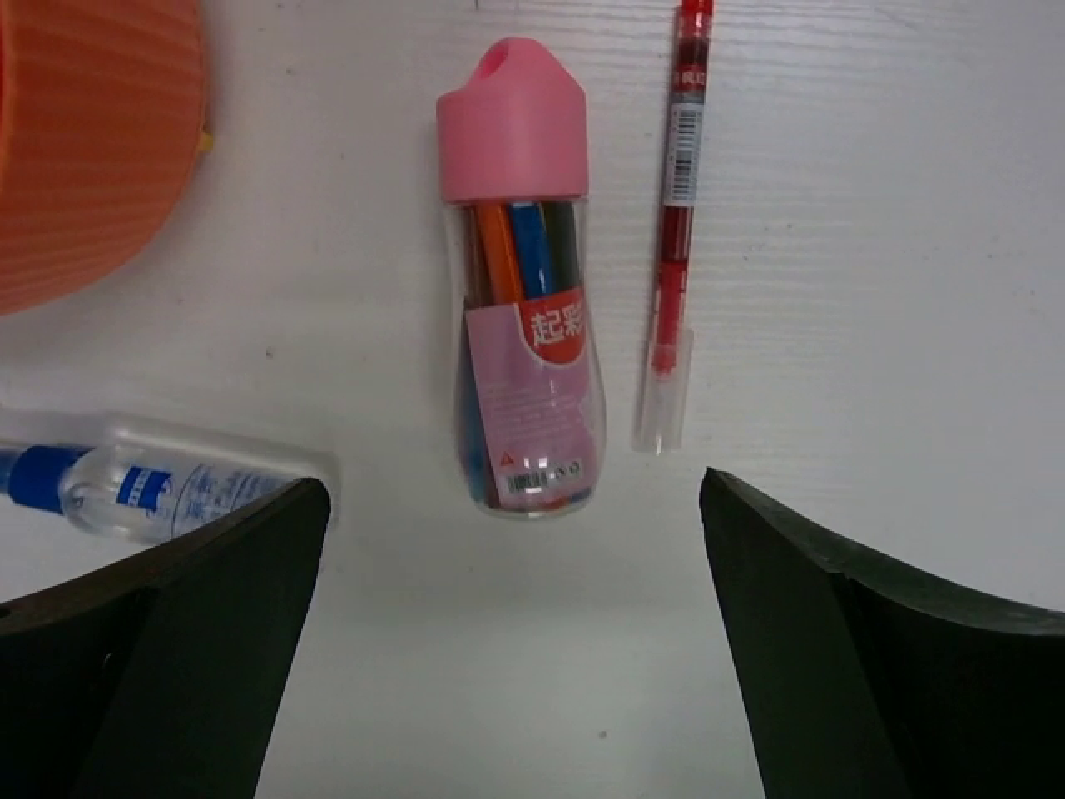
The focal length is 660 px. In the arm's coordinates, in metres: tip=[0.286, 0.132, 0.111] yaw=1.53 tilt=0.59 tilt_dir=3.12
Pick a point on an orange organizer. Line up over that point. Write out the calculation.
Orange organizer: at (105, 75)
Going straight down, the gripper lands at: (520, 431)
Offset right in the image ≈ -0.082 m
Offset up in the image ≈ 0.089 m
Image right, in the arm's axes = (cos(yaw), sin(yaw)) = (cos(1.53), sin(1.53)) = (0.041, 0.999)
Image up, in the arm's axes = (-sin(yaw), cos(yaw)) = (-0.999, 0.041)
Move = offset right · image right + offset up · image up = -0.082 · (0.041, 0.999) + 0.089 · (-0.999, 0.041) = (-0.092, -0.078) m
New position = tip + move = (0.286, 0.132) + (-0.092, -0.078) = (0.194, 0.054) m
Length of the move = √((-0.092)² + (-0.078)²) = 0.121 m
Lined up to begin with (within 0.02 m)? 0.121 ≥ 0.02, so no
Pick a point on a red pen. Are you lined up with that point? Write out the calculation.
Red pen: at (671, 340)
Going straight down, the gripper lands at: (520, 431)
Offset right in the image ≈ 0.049 m
Offset up in the image ≈ 0.018 m
Image right, in the arm's axes = (cos(yaw), sin(yaw)) = (cos(1.53), sin(1.53)) = (0.041, 0.999)
Image up, in the arm's axes = (-sin(yaw), cos(yaw)) = (-0.999, 0.041)
Move = offset right · image right + offset up · image up = 0.049 · (0.041, 0.999) + 0.018 · (-0.999, 0.041) = (-0.016, 0.050) m
New position = tip + move = (0.286, 0.132) + (-0.016, 0.050) = (0.270, 0.182) m
Length of the move = √((-0.016)² + 0.050²) = 0.052 m
Lined up (within 0.02 m)? 0.052 ≥ 0.02, so no
